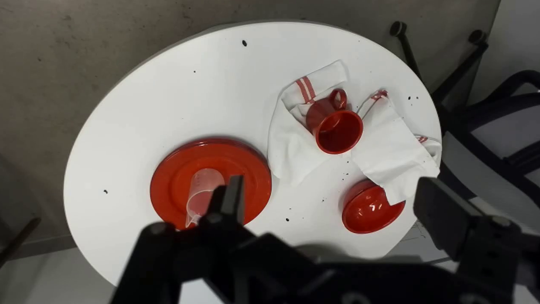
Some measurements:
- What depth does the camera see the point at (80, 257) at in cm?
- Somewhere near 157.0 cm.
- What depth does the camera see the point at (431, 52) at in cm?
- Somewhere near 147.4 cm.
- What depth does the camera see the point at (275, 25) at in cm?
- Somewhere near 52.7 cm.
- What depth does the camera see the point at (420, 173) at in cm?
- Somewhere near 75.6 cm.
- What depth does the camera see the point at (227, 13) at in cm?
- Somewhere near 117.4 cm.
